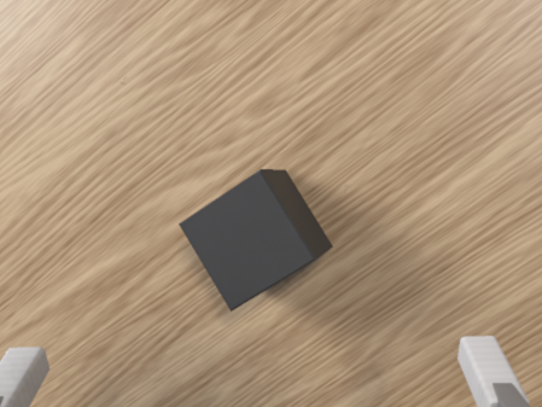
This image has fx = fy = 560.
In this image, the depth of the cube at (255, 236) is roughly 218 millimeters.
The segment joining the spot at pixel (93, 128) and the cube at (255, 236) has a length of 115 millimeters.
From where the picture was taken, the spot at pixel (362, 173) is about 247 millimeters away.
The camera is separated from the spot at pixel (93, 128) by 282 millimeters.
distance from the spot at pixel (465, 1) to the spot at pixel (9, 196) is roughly 242 millimeters
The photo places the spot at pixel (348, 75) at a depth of 246 millimeters.
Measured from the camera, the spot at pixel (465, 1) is 231 millimeters away.
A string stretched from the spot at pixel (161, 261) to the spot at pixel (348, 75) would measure 126 millimeters.
